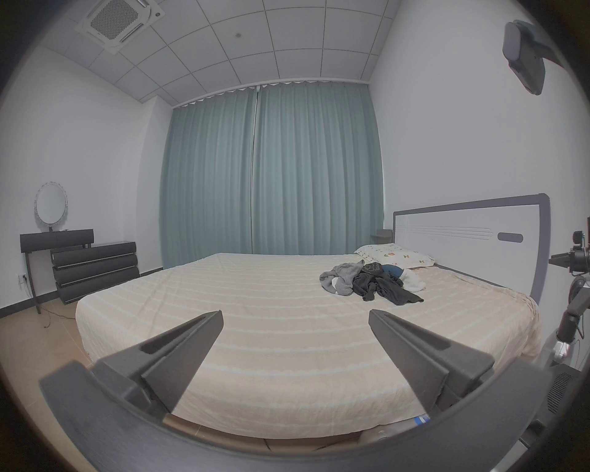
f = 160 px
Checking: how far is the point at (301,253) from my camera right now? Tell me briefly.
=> Close to 2.0 m.
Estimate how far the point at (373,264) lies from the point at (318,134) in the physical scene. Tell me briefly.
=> It's about 1.8 m.
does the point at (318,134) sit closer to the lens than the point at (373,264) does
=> Nope
